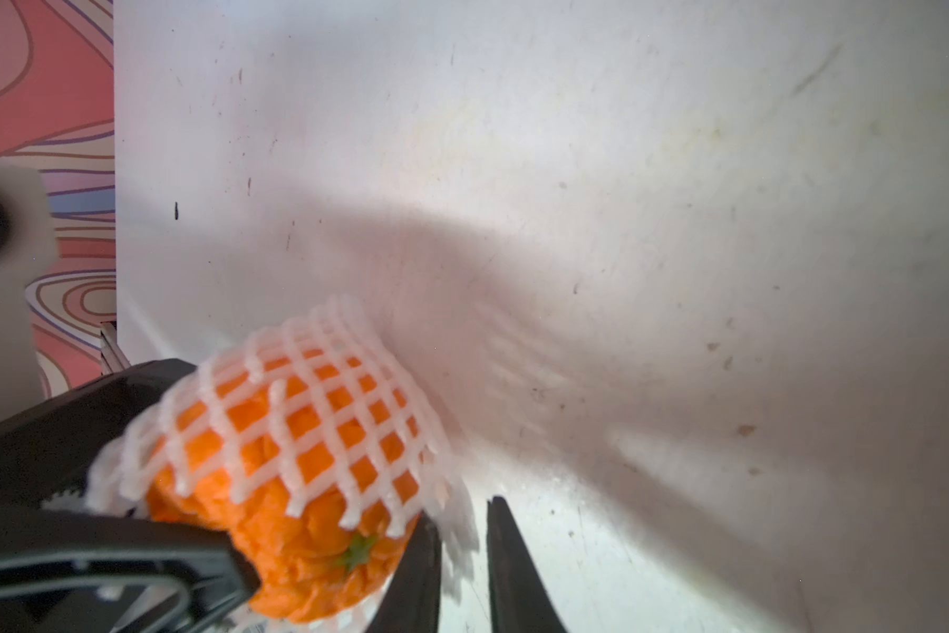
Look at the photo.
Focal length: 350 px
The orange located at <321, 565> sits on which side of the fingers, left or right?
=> Left, I think.
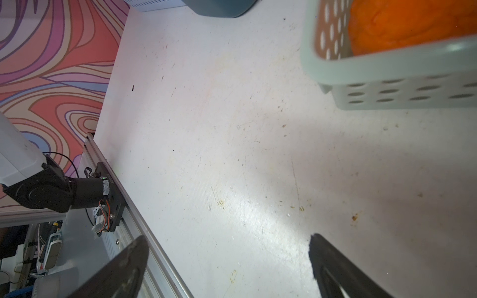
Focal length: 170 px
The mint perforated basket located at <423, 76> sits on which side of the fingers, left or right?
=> Right, I think.
